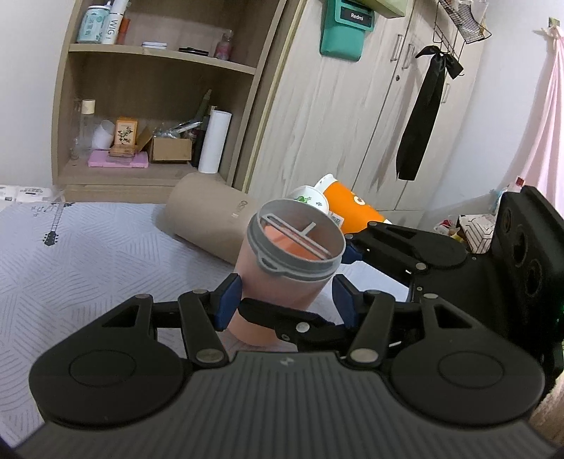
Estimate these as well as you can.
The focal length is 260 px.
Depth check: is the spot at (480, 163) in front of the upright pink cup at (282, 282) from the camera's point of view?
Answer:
no
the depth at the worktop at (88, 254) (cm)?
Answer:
Somewhere near 21.2 cm.
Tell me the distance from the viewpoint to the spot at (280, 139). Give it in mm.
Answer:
Estimated at 640 mm.
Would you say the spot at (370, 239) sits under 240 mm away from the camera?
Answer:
yes
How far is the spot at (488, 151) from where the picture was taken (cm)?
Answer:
Approximately 102.0 cm.
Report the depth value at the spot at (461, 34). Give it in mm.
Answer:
The depth is 647 mm.
